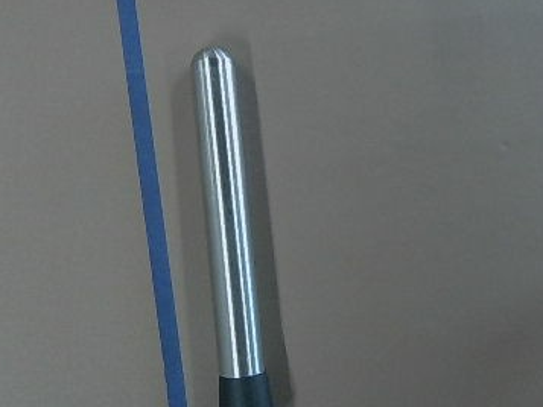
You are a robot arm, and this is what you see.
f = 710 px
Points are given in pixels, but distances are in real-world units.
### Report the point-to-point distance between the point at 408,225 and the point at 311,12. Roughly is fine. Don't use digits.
thirteen centimetres

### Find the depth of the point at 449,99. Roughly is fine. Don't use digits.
forty-one centimetres

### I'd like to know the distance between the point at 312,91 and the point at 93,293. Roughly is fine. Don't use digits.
sixteen centimetres

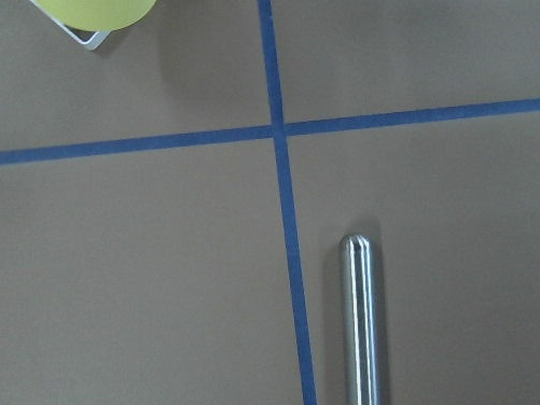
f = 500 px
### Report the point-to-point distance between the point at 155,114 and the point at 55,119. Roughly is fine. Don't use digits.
seven centimetres

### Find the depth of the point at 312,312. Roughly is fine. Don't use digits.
thirty-seven centimetres

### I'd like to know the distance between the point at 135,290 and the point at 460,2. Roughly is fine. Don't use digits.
thirty-two centimetres

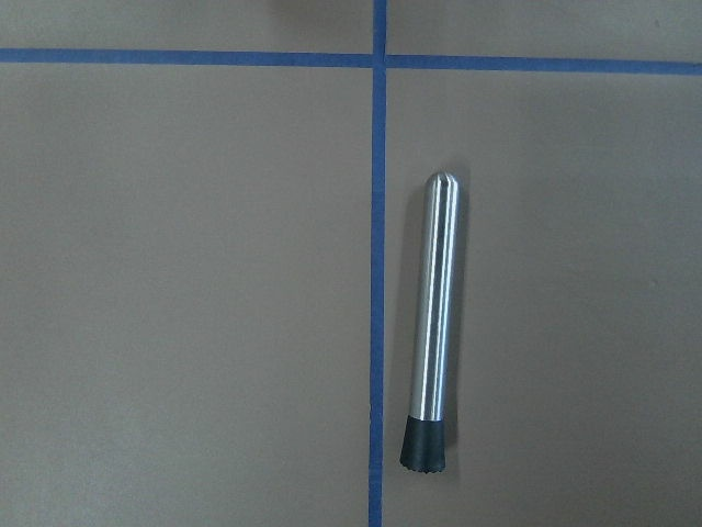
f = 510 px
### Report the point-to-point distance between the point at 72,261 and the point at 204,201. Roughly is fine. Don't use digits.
ten centimetres

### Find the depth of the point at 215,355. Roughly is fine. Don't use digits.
thirty-seven centimetres

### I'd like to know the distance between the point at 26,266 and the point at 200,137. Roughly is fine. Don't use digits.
sixteen centimetres

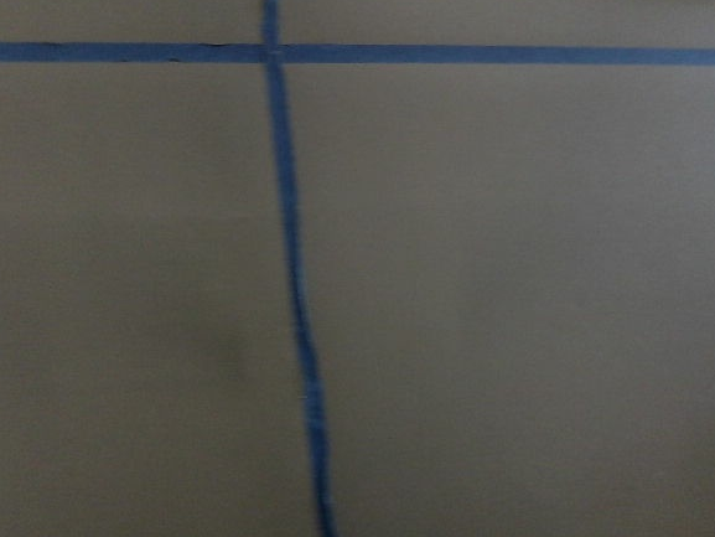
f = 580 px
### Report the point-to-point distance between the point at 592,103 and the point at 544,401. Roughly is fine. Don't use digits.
seventeen centimetres

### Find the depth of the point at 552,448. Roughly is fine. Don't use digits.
thirty centimetres

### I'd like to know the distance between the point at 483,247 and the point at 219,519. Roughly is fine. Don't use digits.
eighteen centimetres

